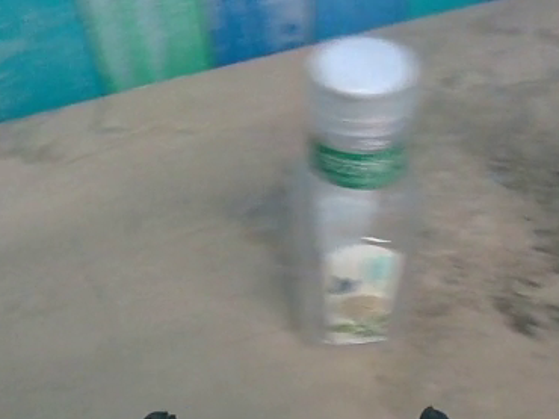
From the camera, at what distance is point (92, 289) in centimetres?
35.6

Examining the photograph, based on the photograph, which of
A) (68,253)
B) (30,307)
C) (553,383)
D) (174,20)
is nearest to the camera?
(553,383)

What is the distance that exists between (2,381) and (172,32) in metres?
0.311

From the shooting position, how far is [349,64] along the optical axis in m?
0.219

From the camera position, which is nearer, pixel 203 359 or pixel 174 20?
pixel 203 359

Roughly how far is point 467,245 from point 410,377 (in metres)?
0.101

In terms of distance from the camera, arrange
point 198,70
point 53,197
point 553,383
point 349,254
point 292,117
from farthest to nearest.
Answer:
point 198,70, point 292,117, point 53,197, point 553,383, point 349,254

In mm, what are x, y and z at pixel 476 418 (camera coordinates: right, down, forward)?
(99, 104, 287)

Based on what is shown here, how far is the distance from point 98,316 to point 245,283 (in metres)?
0.087

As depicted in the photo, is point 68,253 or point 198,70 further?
point 198,70

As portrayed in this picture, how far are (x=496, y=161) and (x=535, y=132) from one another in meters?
0.048

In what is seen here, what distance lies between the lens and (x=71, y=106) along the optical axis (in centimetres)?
48.7

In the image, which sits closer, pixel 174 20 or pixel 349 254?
pixel 349 254

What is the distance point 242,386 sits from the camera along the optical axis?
306mm

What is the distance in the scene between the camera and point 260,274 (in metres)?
0.358

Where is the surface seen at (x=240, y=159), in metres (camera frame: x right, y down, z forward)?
(-0.028, -0.036, 0.432)

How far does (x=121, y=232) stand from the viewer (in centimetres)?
38.8

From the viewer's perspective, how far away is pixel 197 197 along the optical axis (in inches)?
16.03

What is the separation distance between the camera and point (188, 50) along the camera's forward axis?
518mm

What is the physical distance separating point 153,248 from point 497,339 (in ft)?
0.699

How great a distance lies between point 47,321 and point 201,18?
11.27 inches

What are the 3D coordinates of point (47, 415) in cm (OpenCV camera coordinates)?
(-12.0, 10.6, 30.0)

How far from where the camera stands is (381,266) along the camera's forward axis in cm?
26.3
